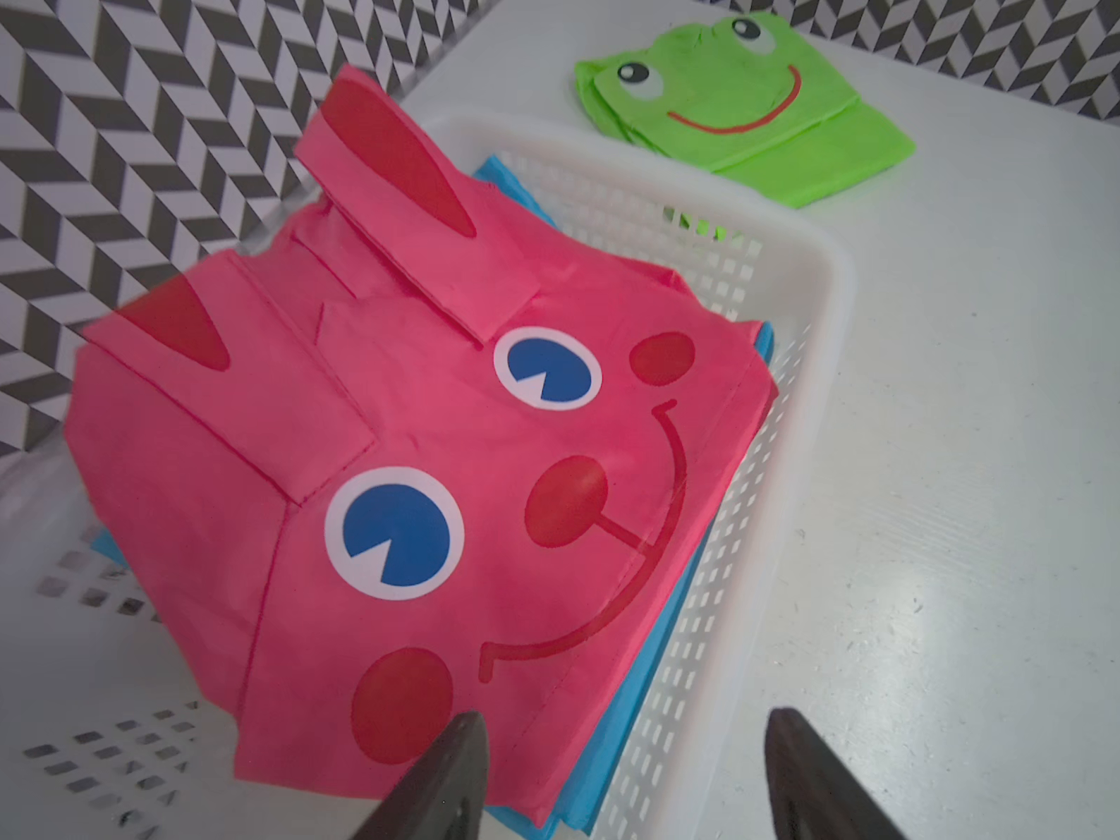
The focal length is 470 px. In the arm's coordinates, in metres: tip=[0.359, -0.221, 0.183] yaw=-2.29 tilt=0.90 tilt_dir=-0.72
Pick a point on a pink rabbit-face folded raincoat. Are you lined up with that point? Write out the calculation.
Pink rabbit-face folded raincoat: pixel (398, 454)
Going straight down, the gripper lands at: (582, 689)
Gap right in the picture ≈ -0.073 m
Gap up in the picture ≈ 0.080 m
Picture right, in the arm's axes = (cos(yaw), sin(yaw)) = (cos(-2.29), sin(-2.29)) = (-0.659, -0.752)
Picture up, in the arm's axes = (-sin(yaw), cos(yaw)) = (0.752, -0.659)
Move = gap right × picture right + gap up × picture up = -0.073 × (-0.659, -0.752) + 0.080 × (0.752, -0.659) = (0.108, 0.002) m
Target = tip + move = (0.359, -0.221) + (0.108, 0.002) = (0.467, -0.219) m
Distance to move = √(0.108² + 0.002²) = 0.108 m
Lined up (within 0.02 m)? 0.108 ≥ 0.02, so no
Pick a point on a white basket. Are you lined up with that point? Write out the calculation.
White basket: pixel (817, 293)
Going straight down, the gripper lands at: (582, 689)
Gap right in the picture ≈ 0.120 m
Gap up in the picture ≈ 0.165 m
Picture right, in the arm's axes = (cos(yaw), sin(yaw)) = (cos(-2.29), sin(-2.29)) = (-0.659, -0.752)
Picture up, in the arm's axes = (-sin(yaw), cos(yaw)) = (0.752, -0.659)
Move = gap right × picture right + gap up × picture up = 0.120 × (-0.659, -0.752) + 0.165 × (0.752, -0.659) = (0.045, -0.199) m
Target = tip + move = (0.359, -0.221) + (0.045, -0.199) = (0.404, -0.420) m
Distance to move = √(0.045² + (-0.199)²) = 0.204 m
Lined up (within 0.02 m)? 0.204 ≥ 0.02, so no
